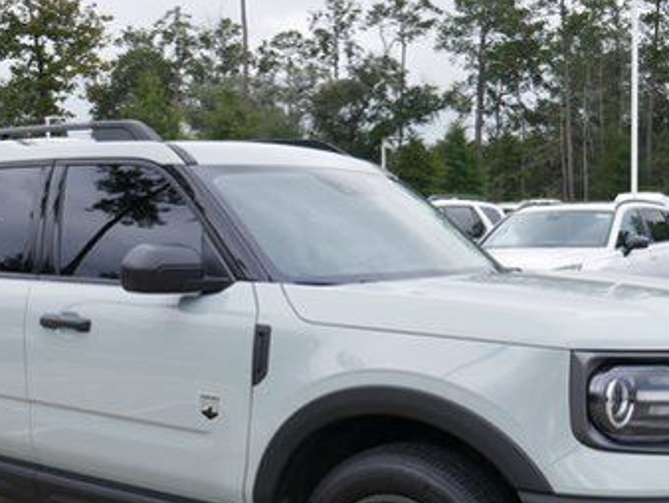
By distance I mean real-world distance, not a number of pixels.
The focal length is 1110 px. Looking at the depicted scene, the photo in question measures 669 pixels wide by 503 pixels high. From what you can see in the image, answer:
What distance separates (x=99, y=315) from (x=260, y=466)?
3.13 ft

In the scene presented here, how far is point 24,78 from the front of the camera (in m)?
34.2

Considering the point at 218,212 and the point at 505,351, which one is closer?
the point at 505,351

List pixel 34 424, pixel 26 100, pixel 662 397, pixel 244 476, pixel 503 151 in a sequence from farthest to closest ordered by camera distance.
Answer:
pixel 503 151 → pixel 26 100 → pixel 34 424 → pixel 244 476 → pixel 662 397

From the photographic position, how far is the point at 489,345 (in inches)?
132

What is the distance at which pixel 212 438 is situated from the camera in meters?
3.87

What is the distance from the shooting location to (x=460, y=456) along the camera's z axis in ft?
11.4

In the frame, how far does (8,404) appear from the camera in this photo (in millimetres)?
4609

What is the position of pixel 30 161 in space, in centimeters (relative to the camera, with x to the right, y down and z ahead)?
(-133, -39, 483)

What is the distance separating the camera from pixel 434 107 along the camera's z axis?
234 ft

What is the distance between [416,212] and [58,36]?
103ft

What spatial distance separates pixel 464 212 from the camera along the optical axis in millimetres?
17658

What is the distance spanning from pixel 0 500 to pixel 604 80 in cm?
6879

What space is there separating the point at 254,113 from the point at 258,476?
49.9 metres

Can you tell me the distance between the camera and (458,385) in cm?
335

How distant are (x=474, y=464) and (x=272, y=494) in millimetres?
741

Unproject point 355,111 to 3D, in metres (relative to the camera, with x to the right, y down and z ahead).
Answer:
(1.27, -8.68, 70.08)

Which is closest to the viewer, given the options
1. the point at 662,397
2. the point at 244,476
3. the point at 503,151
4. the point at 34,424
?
the point at 662,397

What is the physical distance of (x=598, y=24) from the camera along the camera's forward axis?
6974 centimetres

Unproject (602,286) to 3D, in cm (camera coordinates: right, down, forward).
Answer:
(98, 13, 409)

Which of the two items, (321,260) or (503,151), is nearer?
(321,260)

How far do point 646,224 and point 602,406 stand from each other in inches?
421

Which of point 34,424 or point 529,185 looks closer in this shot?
point 34,424
